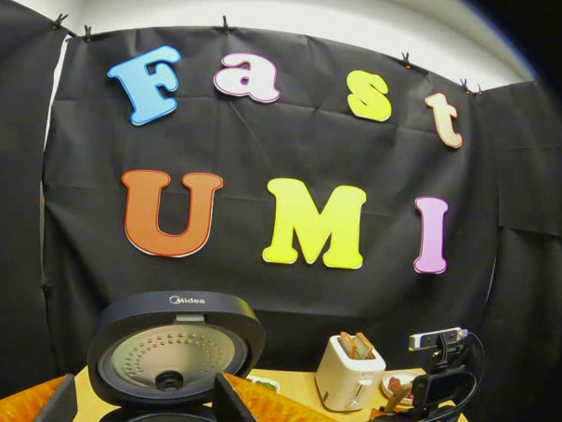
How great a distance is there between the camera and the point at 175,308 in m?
0.255

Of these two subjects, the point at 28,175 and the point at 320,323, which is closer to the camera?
the point at 28,175

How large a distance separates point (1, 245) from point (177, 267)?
53.8 centimetres

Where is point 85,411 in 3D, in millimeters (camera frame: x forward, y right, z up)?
(359, -341, -455)

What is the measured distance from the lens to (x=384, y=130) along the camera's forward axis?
0.996 m

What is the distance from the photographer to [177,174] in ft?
2.796

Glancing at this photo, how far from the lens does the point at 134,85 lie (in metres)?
0.839

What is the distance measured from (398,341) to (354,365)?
0.382 m

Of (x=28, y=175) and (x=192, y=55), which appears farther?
(x=192, y=55)

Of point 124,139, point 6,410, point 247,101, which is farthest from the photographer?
point 247,101

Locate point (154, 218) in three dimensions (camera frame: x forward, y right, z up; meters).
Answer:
(0.822, -0.373, -0.023)

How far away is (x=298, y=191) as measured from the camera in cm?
93.0

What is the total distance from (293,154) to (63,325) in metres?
0.998

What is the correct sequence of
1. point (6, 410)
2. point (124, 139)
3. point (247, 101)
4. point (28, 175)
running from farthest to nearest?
point (247, 101), point (124, 139), point (28, 175), point (6, 410)

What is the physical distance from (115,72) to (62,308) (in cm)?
96.2

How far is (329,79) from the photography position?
0.976m

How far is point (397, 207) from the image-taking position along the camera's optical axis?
969 millimetres

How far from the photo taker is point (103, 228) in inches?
30.46

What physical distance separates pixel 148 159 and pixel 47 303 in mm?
643

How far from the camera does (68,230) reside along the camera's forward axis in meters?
0.729

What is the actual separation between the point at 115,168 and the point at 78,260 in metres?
0.360

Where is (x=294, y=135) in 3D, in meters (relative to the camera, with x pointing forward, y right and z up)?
(0.940, 0.058, 0.273)
